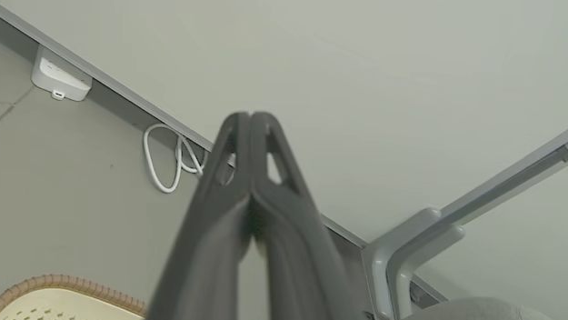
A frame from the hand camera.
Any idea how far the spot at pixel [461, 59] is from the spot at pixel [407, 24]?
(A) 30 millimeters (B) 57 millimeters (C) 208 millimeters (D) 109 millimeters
D
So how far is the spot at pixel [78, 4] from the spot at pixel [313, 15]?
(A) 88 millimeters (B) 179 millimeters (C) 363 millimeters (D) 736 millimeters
C
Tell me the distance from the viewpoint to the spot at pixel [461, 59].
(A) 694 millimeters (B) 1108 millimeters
A
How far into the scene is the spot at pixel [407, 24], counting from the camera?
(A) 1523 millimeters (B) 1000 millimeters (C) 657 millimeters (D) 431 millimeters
C
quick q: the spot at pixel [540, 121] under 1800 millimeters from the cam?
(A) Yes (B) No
A
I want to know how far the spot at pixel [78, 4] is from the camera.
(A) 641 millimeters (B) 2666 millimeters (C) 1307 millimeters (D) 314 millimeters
A
